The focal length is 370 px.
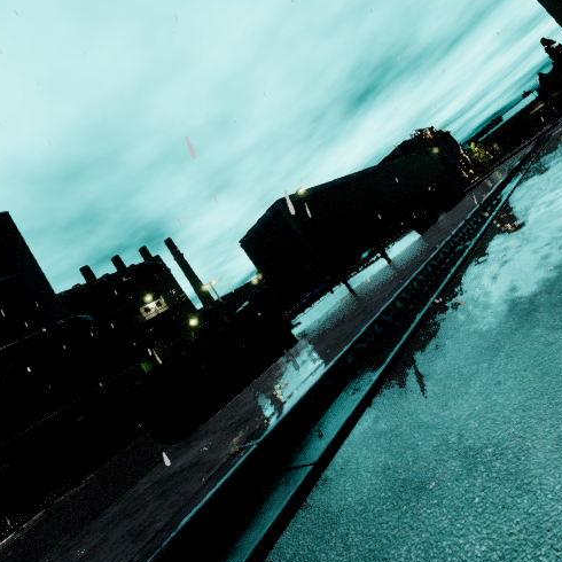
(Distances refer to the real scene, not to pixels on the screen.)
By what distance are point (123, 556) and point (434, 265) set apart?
4.91 meters

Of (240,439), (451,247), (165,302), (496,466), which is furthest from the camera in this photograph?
(165,302)

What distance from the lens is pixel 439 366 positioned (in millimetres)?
2624

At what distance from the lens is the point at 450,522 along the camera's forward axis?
54.5 inches

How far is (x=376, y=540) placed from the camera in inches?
60.5

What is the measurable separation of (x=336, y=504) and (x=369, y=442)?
0.46m

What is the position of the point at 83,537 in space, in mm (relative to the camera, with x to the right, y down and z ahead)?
(-1934, 2463, 3732)

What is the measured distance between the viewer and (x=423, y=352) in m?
3.07

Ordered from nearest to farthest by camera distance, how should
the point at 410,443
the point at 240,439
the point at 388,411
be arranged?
the point at 410,443, the point at 388,411, the point at 240,439

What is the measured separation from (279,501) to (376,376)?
1252 millimetres

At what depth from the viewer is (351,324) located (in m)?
4.92

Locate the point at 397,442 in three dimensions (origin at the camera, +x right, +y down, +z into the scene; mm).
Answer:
(616, 849, 2095)

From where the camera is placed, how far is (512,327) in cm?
244

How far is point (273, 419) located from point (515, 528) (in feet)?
6.29

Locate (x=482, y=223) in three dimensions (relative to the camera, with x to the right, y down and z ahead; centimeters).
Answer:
(386, -116, 720)

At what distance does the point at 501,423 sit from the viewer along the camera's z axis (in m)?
1.67

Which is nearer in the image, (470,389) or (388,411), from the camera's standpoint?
(470,389)

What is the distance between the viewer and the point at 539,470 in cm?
133

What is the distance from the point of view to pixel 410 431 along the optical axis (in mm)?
2106

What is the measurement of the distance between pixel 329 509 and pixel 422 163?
69.1 ft

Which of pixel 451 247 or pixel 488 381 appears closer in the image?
pixel 488 381

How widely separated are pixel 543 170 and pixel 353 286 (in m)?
10.4

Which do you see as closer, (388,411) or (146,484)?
(388,411)
